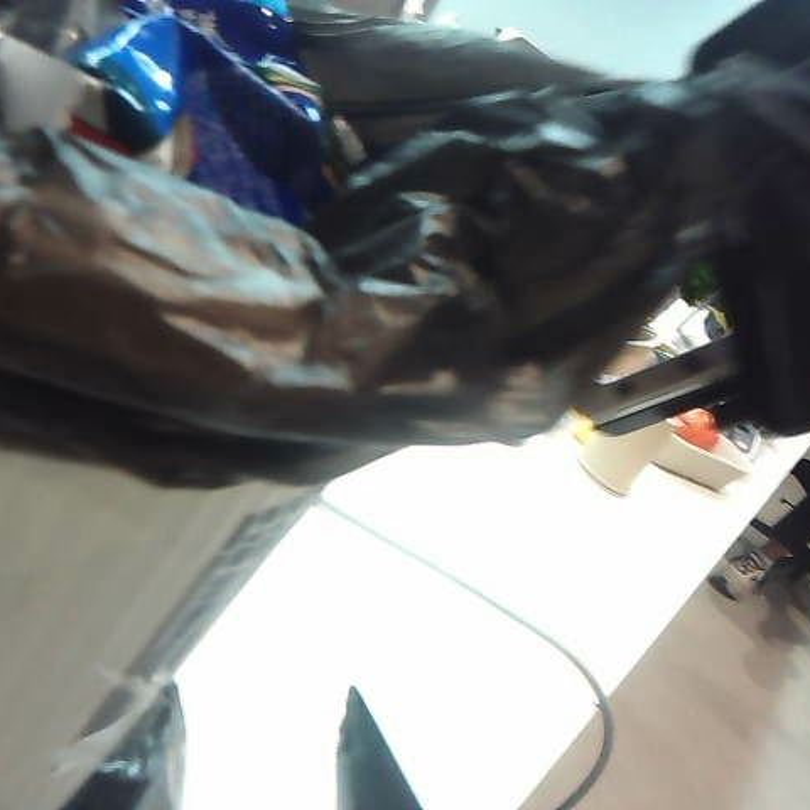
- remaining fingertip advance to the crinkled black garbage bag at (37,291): 2.4 centimetres
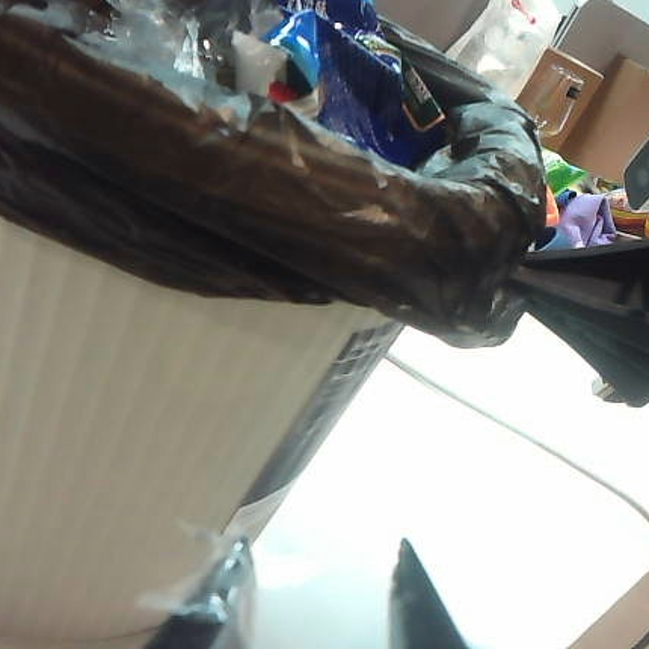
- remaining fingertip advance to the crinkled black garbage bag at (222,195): 7.9 centimetres
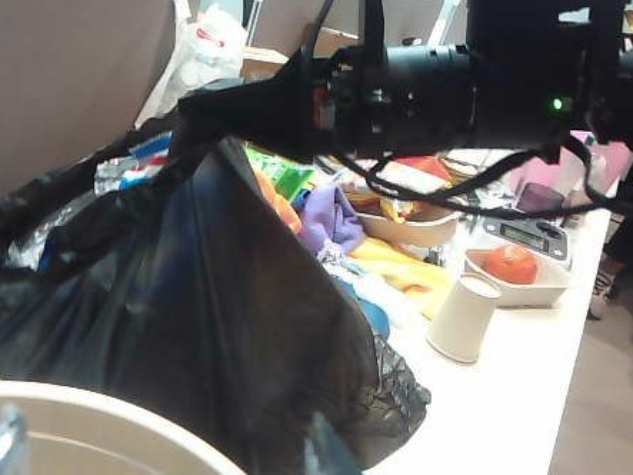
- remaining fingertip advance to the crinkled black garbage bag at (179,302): 24.6 centimetres
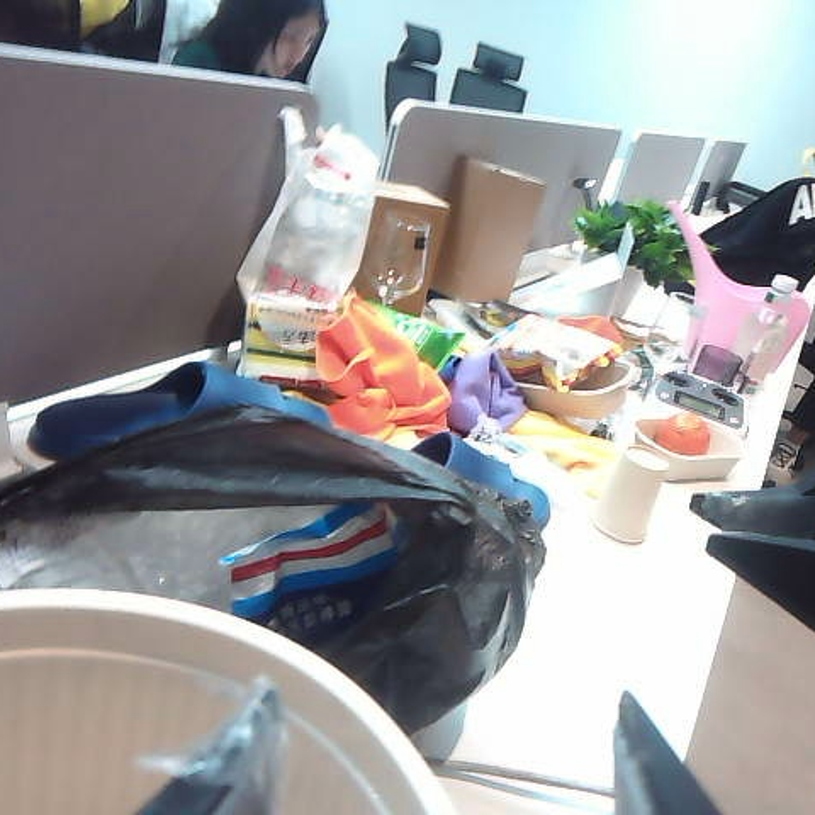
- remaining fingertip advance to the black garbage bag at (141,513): 26.3 centimetres
